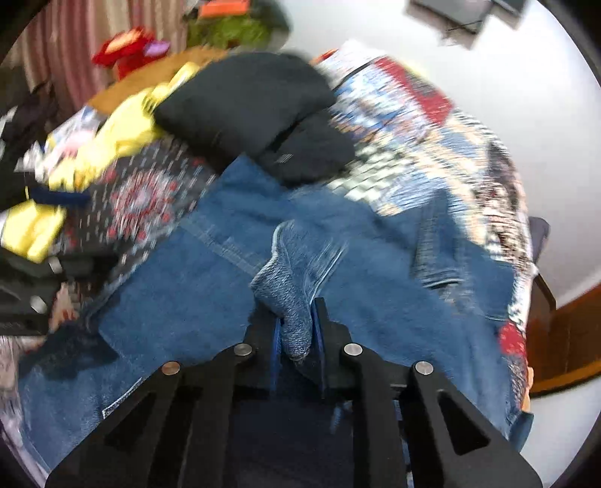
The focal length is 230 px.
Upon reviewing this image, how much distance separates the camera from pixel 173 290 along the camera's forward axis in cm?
14.6

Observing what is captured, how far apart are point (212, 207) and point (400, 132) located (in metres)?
0.45

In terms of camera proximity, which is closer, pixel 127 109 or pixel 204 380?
pixel 204 380

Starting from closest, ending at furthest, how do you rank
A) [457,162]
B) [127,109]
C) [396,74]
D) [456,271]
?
[456,271] < [127,109] < [457,162] < [396,74]

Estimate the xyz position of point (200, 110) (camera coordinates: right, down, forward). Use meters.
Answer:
(-0.103, -0.154, 0.210)

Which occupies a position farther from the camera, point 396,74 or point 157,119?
point 396,74

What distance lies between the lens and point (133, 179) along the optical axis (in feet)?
0.76

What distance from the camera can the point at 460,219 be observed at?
0.25 metres

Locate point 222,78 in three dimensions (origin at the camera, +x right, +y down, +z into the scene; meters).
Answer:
(-0.094, -0.228, 0.237)

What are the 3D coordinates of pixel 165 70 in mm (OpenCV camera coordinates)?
(-403, -565, 485)

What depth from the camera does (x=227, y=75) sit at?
0.793ft

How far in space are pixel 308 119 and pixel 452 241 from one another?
0.23 metres

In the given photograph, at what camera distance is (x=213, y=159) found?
0.24 metres

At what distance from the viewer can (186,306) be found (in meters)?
0.14

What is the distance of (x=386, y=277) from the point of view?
189 mm

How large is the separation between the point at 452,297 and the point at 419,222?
0.08 m

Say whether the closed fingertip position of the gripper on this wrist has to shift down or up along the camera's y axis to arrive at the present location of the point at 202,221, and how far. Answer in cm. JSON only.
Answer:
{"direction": "up", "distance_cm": 5.9}

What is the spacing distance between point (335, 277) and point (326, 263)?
0.01 meters

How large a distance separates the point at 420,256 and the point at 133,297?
0.801 feet

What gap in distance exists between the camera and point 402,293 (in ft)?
0.59

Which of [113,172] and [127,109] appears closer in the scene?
[113,172]

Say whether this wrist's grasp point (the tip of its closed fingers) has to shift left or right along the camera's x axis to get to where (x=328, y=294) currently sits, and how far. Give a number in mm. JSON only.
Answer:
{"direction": "right", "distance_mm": 25}

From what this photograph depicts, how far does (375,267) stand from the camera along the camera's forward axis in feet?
0.63

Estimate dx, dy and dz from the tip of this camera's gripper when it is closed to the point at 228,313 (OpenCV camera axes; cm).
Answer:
(-4.3, 0.5, 1.2)

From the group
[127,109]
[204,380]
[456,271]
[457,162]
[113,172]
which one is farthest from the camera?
[457,162]

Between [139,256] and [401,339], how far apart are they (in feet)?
0.85

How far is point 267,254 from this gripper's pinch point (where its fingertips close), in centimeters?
6.0
